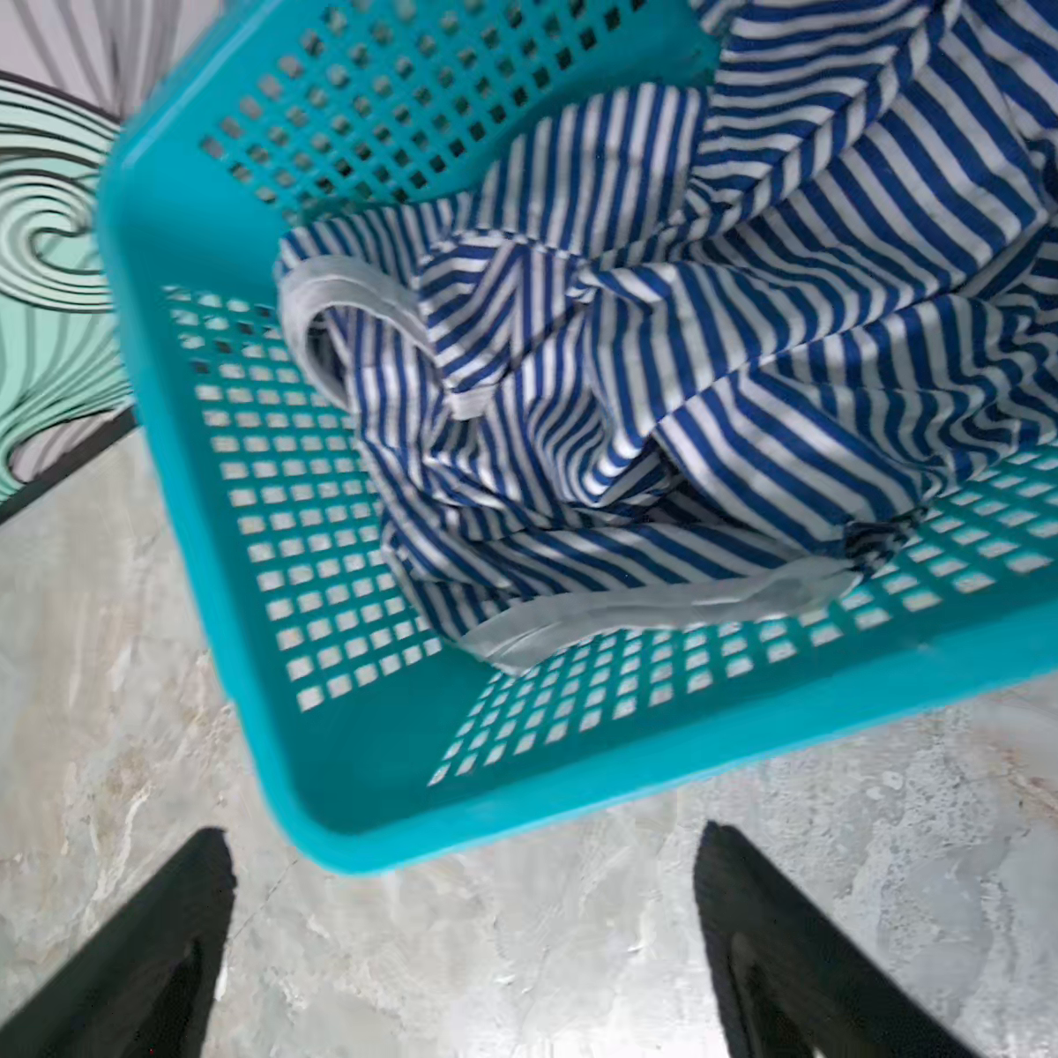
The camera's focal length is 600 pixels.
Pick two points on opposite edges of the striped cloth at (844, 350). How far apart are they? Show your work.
Actual size ≈ 16.0 cm
Opposite edges: (701, 88), (928, 502)
Apparent size = √((928 - 701)² + (502 - 88)²) = 472 px
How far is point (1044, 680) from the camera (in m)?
0.20
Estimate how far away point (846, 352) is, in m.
0.18
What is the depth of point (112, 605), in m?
0.38
